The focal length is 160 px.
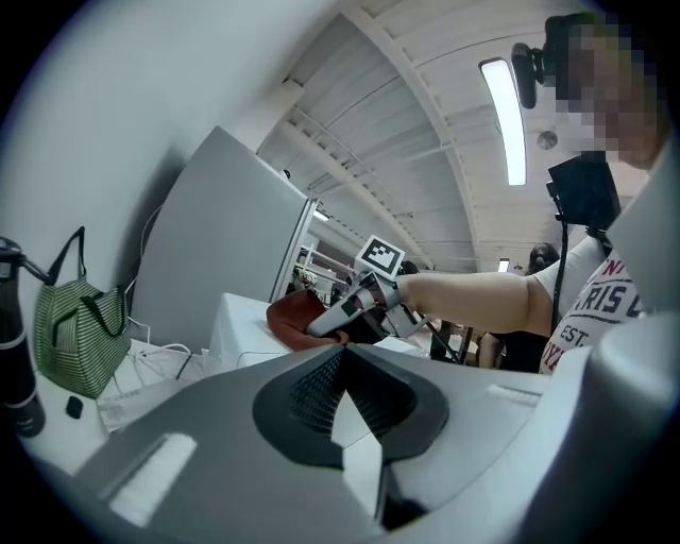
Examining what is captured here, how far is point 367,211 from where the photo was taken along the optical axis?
3.240m

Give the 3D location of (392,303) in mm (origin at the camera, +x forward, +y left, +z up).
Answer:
(224, -76, -51)

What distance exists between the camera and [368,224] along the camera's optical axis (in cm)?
374.7

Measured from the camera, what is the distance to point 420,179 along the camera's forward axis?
77.66 inches

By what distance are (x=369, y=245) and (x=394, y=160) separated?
7.299 ft

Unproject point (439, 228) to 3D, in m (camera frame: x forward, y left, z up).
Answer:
(2.943, -2.028, 0.817)

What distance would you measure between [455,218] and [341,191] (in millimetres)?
2138

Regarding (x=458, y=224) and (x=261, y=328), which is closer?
(x=261, y=328)

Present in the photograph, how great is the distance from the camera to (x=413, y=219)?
2975 mm

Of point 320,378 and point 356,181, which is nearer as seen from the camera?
point 320,378

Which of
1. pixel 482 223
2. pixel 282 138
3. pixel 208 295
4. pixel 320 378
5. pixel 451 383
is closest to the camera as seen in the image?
pixel 451 383

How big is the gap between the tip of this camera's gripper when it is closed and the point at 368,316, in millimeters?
146

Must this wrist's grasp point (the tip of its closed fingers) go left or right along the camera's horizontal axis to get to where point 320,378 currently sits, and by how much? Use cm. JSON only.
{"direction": "left", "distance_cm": 1.9}

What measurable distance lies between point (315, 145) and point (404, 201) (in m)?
1.706

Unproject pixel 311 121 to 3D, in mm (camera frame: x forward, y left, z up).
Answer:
(1551, 354, 1818)

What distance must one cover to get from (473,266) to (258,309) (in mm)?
4964

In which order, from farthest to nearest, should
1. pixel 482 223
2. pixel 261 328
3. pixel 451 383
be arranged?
pixel 482 223 > pixel 261 328 > pixel 451 383

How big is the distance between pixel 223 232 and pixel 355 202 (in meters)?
2.915

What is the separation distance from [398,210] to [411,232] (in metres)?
0.815

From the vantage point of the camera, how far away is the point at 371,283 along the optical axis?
0.229 m

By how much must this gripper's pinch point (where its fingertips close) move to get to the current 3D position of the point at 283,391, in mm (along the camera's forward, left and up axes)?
(-56, 31, 4)

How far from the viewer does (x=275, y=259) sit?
661mm

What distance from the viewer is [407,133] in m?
1.390

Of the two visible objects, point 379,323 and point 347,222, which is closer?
point 379,323

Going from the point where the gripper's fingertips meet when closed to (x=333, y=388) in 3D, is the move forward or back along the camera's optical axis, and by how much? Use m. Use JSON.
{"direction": "back", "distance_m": 0.020}

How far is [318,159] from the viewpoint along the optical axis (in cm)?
202.9

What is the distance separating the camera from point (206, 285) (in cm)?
45.0
